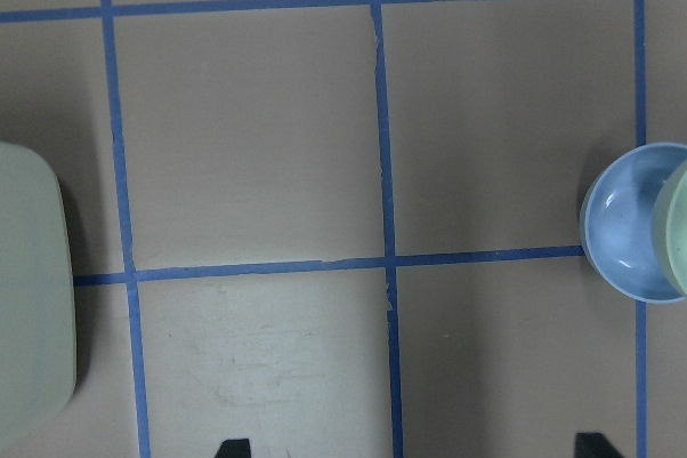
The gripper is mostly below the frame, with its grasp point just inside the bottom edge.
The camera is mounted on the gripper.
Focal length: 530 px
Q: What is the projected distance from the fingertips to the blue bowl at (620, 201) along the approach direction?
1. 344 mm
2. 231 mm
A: 1.
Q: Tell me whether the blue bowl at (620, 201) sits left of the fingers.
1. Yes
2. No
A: 2.
